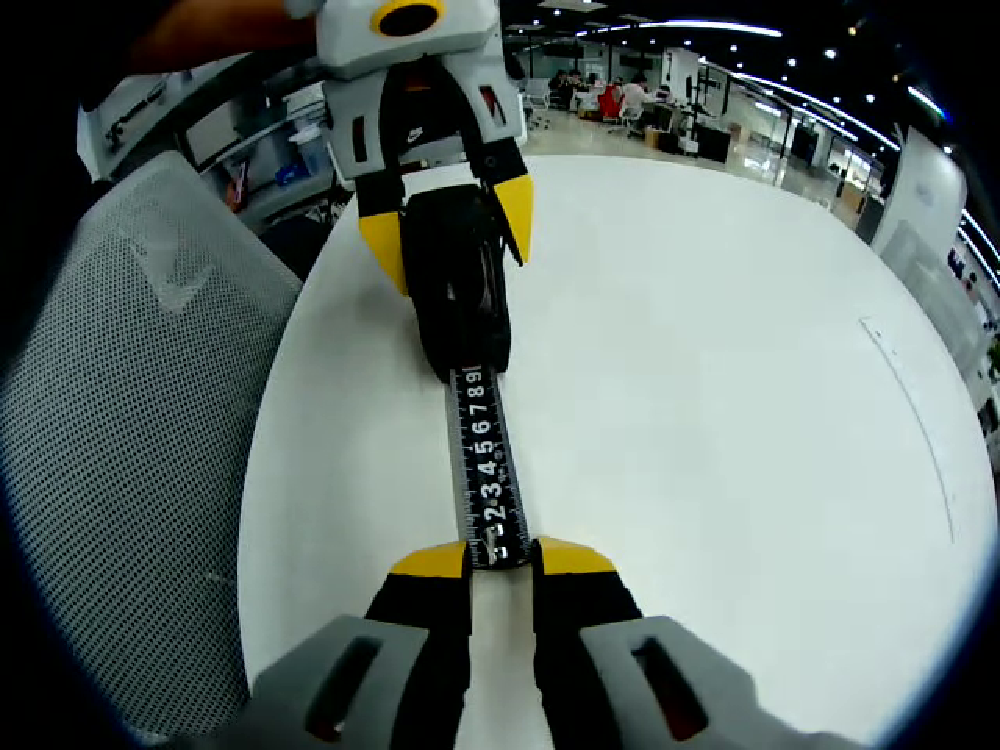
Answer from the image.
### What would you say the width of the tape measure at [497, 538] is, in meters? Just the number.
0.024

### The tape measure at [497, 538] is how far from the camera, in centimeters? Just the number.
11.6

